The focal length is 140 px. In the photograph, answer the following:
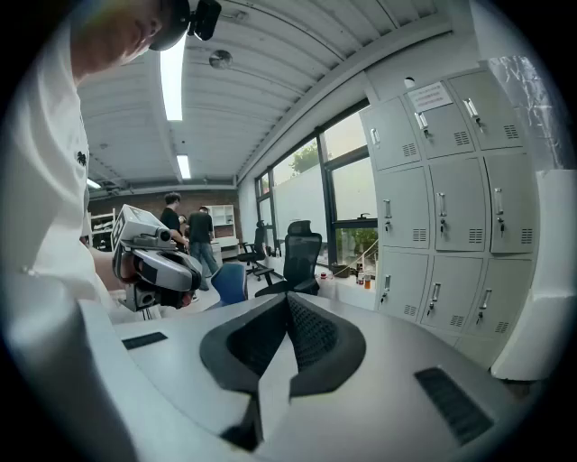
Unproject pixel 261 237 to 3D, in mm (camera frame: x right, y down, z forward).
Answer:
(-615, 178, 3085)

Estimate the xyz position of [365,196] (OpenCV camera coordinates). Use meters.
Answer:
(0.941, -0.408, 1.492)

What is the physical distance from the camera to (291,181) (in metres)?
2.679

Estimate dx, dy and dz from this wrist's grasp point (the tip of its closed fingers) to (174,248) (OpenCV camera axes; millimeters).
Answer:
(-199, -19, 98)

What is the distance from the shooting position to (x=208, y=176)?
12.666 ft

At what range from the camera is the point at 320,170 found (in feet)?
6.400

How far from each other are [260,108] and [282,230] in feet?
7.873

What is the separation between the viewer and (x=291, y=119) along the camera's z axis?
1771 mm

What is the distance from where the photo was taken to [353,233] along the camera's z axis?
173.8cm

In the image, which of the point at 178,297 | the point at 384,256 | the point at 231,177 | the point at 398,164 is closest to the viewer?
the point at 178,297

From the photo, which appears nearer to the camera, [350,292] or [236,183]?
[350,292]

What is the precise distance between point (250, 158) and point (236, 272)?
3081 millimetres

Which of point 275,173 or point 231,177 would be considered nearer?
point 275,173

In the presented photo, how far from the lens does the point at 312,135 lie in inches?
79.61

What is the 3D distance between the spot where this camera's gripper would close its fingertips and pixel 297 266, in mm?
1449

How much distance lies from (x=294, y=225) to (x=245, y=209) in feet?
10.003

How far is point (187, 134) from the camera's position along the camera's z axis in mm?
1832

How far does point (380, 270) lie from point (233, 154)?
3.585 meters

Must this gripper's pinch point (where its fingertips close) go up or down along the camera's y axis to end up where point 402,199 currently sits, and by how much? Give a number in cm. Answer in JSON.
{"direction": "up", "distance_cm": 21.8}

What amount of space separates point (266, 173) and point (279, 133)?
148.2 cm

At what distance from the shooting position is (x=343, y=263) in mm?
1920

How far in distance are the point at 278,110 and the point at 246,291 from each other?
2507 mm

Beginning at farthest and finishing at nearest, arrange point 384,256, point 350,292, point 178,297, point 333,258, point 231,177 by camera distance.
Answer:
point 231,177
point 333,258
point 350,292
point 384,256
point 178,297

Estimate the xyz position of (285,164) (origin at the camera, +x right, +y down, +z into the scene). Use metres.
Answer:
(-0.053, -1.440, 2.830)

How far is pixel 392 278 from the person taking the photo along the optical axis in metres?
0.681

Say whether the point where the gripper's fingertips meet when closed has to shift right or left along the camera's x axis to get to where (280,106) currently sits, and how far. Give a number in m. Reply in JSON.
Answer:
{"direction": "left", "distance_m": 0.098}

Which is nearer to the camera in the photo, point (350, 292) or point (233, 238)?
point (350, 292)
